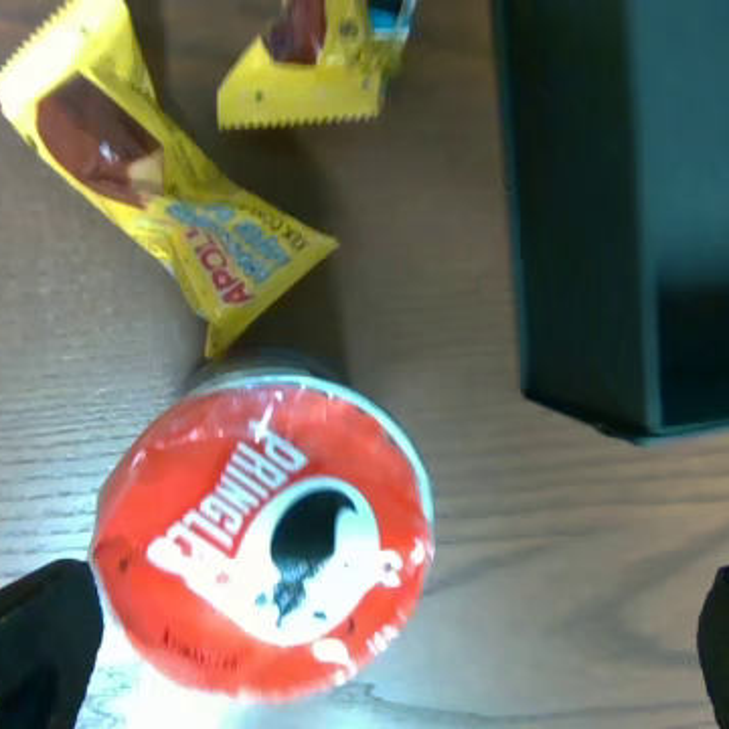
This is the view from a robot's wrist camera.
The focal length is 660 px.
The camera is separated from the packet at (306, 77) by 19.9 cm.
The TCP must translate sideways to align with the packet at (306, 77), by 2.7 cm to the left.
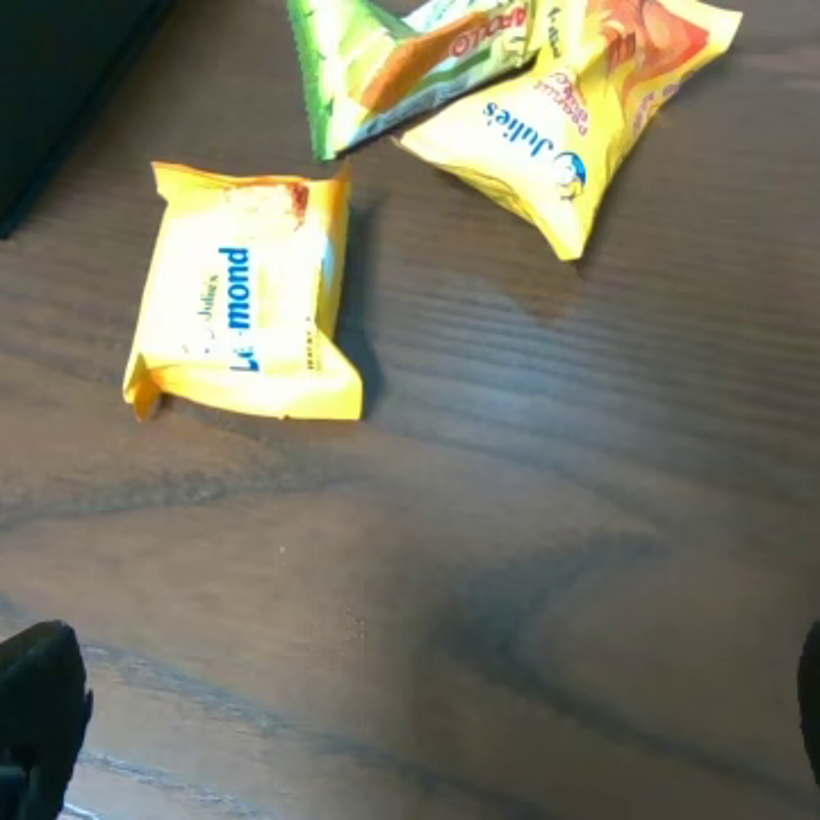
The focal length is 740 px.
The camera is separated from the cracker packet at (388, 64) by 22.7 cm.
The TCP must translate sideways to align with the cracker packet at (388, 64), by 1.4 cm to the left.
